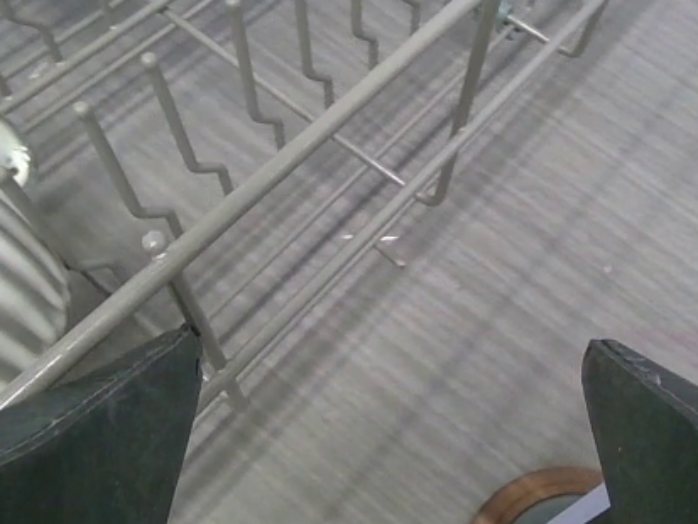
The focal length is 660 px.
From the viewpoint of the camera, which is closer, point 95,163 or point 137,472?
point 137,472

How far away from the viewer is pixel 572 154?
326mm

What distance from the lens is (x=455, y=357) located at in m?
0.277

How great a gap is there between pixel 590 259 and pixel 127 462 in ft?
0.792

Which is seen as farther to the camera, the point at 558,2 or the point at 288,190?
the point at 558,2

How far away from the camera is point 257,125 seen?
1.059 feet

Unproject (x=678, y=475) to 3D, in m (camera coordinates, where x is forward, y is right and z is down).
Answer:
(0.094, 0.049, 0.032)

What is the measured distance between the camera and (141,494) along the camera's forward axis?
12.0 cm

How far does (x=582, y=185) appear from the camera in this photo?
12.53 inches

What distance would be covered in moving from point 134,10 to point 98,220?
122 millimetres

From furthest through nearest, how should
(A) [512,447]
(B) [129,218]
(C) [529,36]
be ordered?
(C) [529,36] → (B) [129,218] → (A) [512,447]

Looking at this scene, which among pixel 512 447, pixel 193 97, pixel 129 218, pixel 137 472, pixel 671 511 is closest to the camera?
pixel 671 511

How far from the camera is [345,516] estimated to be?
24.8 centimetres

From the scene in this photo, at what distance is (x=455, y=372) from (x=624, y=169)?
5.54 inches

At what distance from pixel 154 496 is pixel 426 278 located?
0.605 feet

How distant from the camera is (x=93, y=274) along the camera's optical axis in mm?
287

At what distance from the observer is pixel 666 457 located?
3.88 inches

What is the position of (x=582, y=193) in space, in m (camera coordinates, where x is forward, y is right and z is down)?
(0.316, 0.114, -0.033)

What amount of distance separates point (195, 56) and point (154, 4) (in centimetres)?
3.3

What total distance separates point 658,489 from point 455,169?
23.2cm

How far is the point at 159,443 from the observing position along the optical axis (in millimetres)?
129

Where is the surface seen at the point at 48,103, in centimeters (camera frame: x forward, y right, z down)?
(32.1, -14.0, -7.4)

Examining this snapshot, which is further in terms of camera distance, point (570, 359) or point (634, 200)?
point (634, 200)
